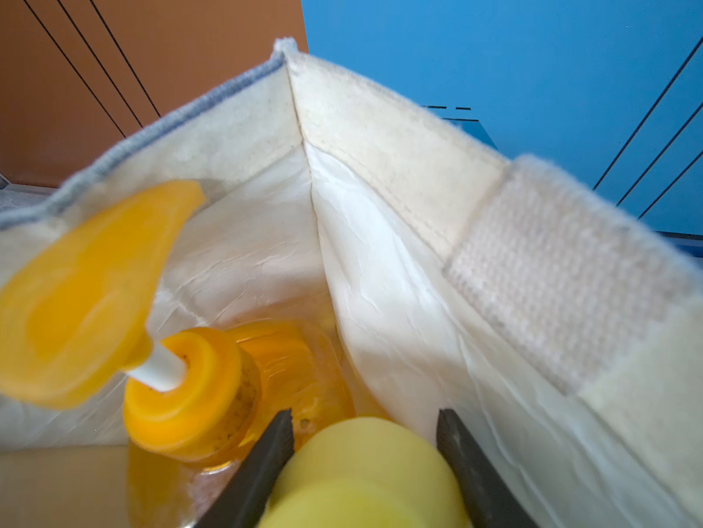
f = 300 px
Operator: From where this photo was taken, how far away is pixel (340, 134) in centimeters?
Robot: 9.3 cm
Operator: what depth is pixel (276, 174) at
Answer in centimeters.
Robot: 11.3 cm
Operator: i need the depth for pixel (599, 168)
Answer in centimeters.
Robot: 31.2 cm
